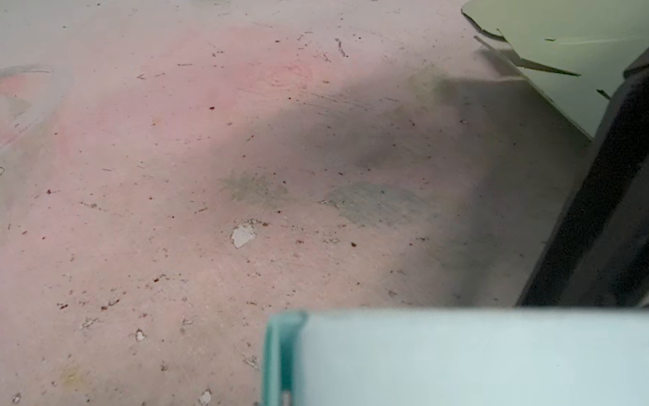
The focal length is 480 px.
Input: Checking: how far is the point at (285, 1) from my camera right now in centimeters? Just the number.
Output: 41.8
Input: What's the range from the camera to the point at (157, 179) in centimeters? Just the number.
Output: 23.6
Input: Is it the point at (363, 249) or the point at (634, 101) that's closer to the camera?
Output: point at (634, 101)
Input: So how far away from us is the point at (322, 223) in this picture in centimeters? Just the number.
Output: 21.7
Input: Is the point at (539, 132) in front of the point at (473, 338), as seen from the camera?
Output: No.
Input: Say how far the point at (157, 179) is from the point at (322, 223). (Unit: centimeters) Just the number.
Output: 8.8
